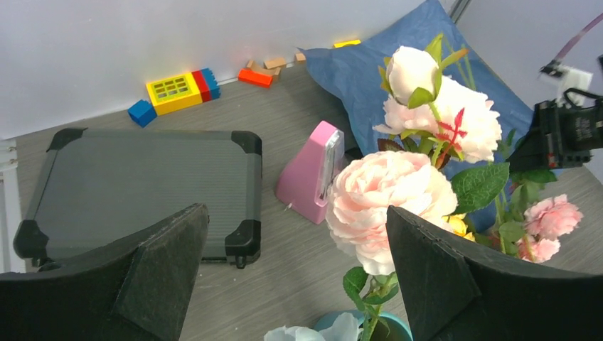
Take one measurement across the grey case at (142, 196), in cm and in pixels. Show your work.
Physical size: about 32.7 cm
Edge pixels: (33, 195), (260, 199)
Size in pixels = sqrt((260 - 33)^2 + (199 - 195)^2) = 227 px
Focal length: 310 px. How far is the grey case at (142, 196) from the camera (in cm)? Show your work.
Depth = focal length * physical size / size in pixels = 310 * 32.7 / 227 = 44.7 cm
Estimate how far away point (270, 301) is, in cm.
50.0
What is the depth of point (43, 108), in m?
0.582
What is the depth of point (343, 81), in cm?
70.2
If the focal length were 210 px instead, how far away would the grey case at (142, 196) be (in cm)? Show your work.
Depth = focal length * physical size / size in pixels = 210 * 32.7 / 227 = 30.3 cm
